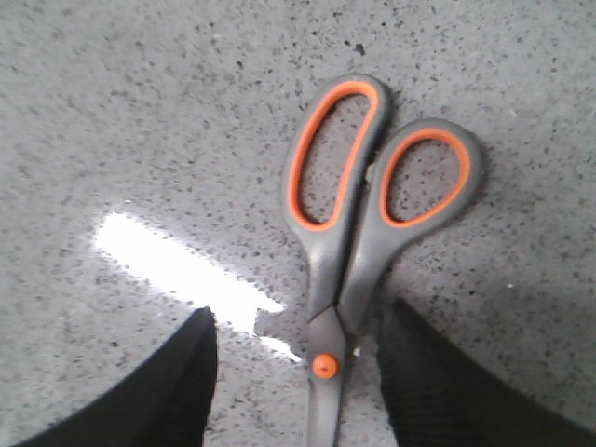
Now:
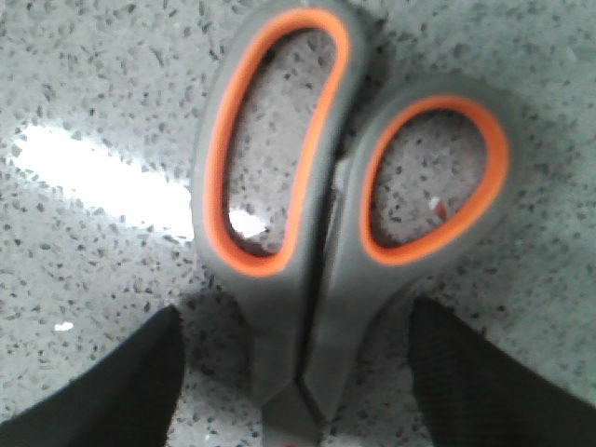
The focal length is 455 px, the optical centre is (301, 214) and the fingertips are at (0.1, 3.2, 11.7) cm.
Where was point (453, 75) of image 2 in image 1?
[440, 121]
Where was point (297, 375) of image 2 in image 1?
[335, 300]
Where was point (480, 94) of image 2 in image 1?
[456, 131]
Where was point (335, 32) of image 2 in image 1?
[371, 94]
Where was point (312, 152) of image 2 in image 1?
[353, 158]
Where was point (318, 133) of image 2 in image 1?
[357, 147]
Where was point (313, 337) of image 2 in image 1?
[347, 275]
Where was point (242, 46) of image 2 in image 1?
[317, 101]
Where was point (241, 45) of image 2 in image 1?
[317, 101]
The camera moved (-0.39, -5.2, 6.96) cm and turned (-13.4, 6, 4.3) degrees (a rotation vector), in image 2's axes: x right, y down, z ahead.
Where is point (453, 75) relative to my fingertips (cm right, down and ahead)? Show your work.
In image 1: (440, 121)
Lens distortion: small
Without the rotation = (440, 121) rotated by (13.4, -6, -4.3) degrees = (386, -3)
Shift in y = -3 − 75 = -78 px
Pixels from centre = -3 − 214 = -217 px
Depth = (focal length × move down − pixels from centre × move ahead) ÷ shift = (455 × (-5.2) − (-217) × 6.96) ÷ (-78) = (-2366 − (-1510.32)) ÷ (-78) = -855.68 ÷ (-78) = 11.0 cm
Right of the camera = (x − centre x) × depth ÷ focal length = (453 − 301) × 11.0 ÷ 455 = 3.7 cm
Down from the camera = (y − centre y) × depth ÷ focal length = (75 − 214) × 11.0 ÷ 455 = -3.4 cm
Offset = (right, down, depth) − fingertips = (3.7, -3.4, 11.0) − (0.1, 3.2, 11.7) = (3.6, -6.6, -0.7) cm
Would the fingertips close on that exact spot? no
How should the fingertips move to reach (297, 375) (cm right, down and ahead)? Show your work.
In image 1: (335, 300)
Lens distortion: small
Without the rotation = (335, 300) rotated by (13.4, -6, -4.3) degrees = (289, 192)
Shift in y = 192 − 375 = -183 px
Pixels from centre = 192 − 214 = -22 px
Depth = (focal length × move down − pixels from centre × move ahead) ÷ shift = (455 × (-5.2) − (-22) × 6.96) ÷ (-183) = (-2366 − (-153.12)) ÷ (-183) = -2212.88 ÷ (-183) = 12.1 cm
Right of the camera = (x − centre x) × depth ÷ focal length = (297 − 301) × 12.1 ÷ 455 = -0.1 cm
Down from the camera = (y − centre y) × depth ÷ focal length = (375 − 214) × 12.1 ÷ 455 = 4.3 cm
Offset = (right, down, depth) − fingertips = (-0.1, 4.3, 12.1) − (0.1, 3.2, 11.7) = (-0.2, 1.1, 0.4) cm
Would the fingertips close on that exact spot? maybe
